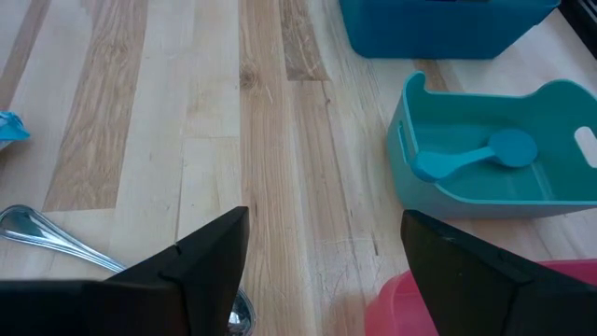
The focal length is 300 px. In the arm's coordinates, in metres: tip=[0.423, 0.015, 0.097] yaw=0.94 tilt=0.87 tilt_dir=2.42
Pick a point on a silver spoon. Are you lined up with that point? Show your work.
Silver spoon: pixel (28, 228)
Where the gripper would land if lowered vertically: (297, 274)
Offset right in the image ~ -0.175 m
Offset up in the image ~ 0.023 m
Image right, in the arm's axes = (cos(yaw), sin(yaw)) = (cos(0.94), sin(0.94)) = (0.590, 0.808)
Image up, in the arm's axes = (-sin(yaw), cos(yaw)) = (-0.808, 0.590)
Move = offset right * image right + offset up * image up = -0.175 * (0.590, 0.808) + 0.023 * (-0.808, 0.590) = (-0.122, -0.128) m
Target = tip + move = (0.423, 0.015) + (-0.122, -0.128) = (0.301, -0.113) m
Distance to move = sqrt((-0.122)**2 + (-0.128)**2) = 0.177 m
Lined up (within 0.02 m)? 0.177 >= 0.02, so no
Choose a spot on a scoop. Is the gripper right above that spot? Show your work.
Scoop: pixel (510, 148)
Where the gripper would land if lowered vertically: (297, 274)
Offset right in the image ~ 0.181 m
Offset up in the image ~ 0.104 m
Image right, in the arm's axes = (cos(yaw), sin(yaw)) = (cos(0.94), sin(0.94)) = (0.590, 0.808)
Image up, in the arm's axes = (-sin(yaw), cos(yaw)) = (-0.808, 0.590)
Move = offset right * image right + offset up * image up = 0.181 * (0.590, 0.808) + 0.104 * (-0.808, 0.590) = (0.023, 0.208) m
Target = tip + move = (0.423, 0.015) + (0.023, 0.208) = (0.446, 0.223) m
Distance to move = sqrt(0.023**2 + 0.208**2) = 0.209 m
Lined up (within 0.02 m)? 0.209 >= 0.02, so no
